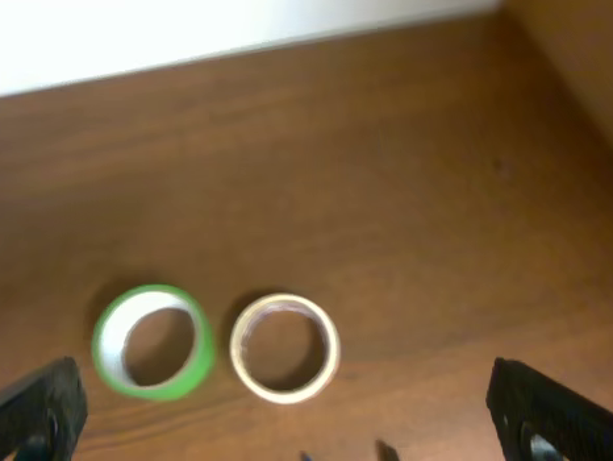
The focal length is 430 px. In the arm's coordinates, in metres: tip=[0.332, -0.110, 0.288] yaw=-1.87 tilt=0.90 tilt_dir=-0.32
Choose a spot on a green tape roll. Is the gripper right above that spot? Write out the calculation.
Green tape roll: pixel (151, 298)
Where the gripper would land: (279, 423)
Error right in the picture ~ -0.114 m
Error up in the picture ~ 0.097 m
Picture right, in the arm's axes = (cos(yaw), sin(yaw)) = (cos(-1.87), sin(-1.87)) = (-0.295, -0.956)
Picture up, in the arm's axes = (-sin(yaw), cos(yaw)) = (0.956, -0.295)
Move = error right * picture right + error up * picture up = -0.114 * (-0.295, -0.956) + 0.097 * (0.956, -0.295) = (0.126, 0.080) m
Goal = tip + move = (0.332, -0.110) + (0.126, 0.080) = (0.458, -0.030) m
Length of the move = sqrt(0.126**2 + 0.080**2) = 0.149 m
Lined up (within 0.02 m)? 0.149 >= 0.02, so no
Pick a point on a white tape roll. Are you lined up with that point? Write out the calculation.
White tape roll: pixel (280, 302)
Where the gripper would land: (279, 423)
Error right in the picture ~ -0.002 m
Error up in the picture ~ 0.100 m
Picture right, in the arm's axes = (cos(yaw), sin(yaw)) = (cos(-1.87), sin(-1.87)) = (-0.295, -0.956)
Picture up, in the arm's axes = (-sin(yaw), cos(yaw)) = (0.956, -0.295)
Move = error right * picture right + error up * picture up = -0.002 * (-0.295, -0.956) + 0.100 * (0.956, -0.295) = (0.096, -0.028) m
Goal = tip + move = (0.332, -0.110) + (0.096, -0.028) = (0.428, -0.138) m
Length of the move = sqrt(0.096**2 + (-0.028)**2) = 0.100 m
Lined up (within 0.02 m)? 0.100 >= 0.02, so no
